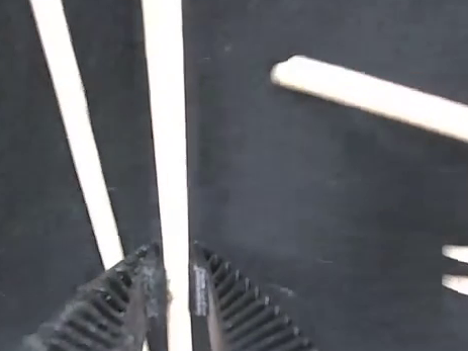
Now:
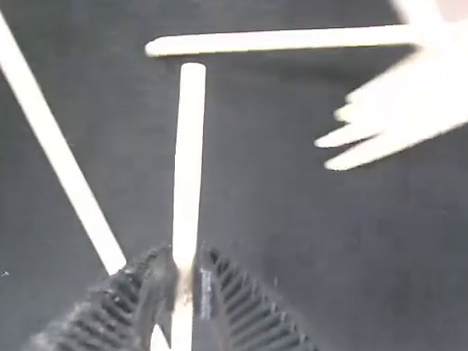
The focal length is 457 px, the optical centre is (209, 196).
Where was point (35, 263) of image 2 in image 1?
[46, 317]
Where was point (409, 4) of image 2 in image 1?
out of view
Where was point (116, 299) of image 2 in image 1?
on the gripper
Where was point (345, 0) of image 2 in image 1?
out of view
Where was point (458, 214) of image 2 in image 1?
out of view
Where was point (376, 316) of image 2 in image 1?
out of view
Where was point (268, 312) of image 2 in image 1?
on the gripper
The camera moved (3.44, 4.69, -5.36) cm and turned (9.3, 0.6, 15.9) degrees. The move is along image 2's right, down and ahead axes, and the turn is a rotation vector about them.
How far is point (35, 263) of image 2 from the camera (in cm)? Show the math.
Same point in image 1: (46, 317)
Lens distortion: small
With the camera's turn undone = (46, 317) rotated by (-9.3, -0.6, -15.9) degrees = (82, 445)
Shift in y = 445 − 263 = 182 px
Pixels from centre = 445 − 196 = 249 px
Depth = (focal length × move down − pixels from centre × move ahead) ÷ shift = (457 × 4.69 − 249 × (-5.36)) ÷ 182 = (2143.33 − (-1334.64)) ÷ 182 = 3477.97 ÷ 182 = 19.1 cm
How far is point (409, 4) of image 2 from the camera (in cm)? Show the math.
Same point in image 1: out of view, so can't triangulate
Depth by eye ≈ 19.3 cm
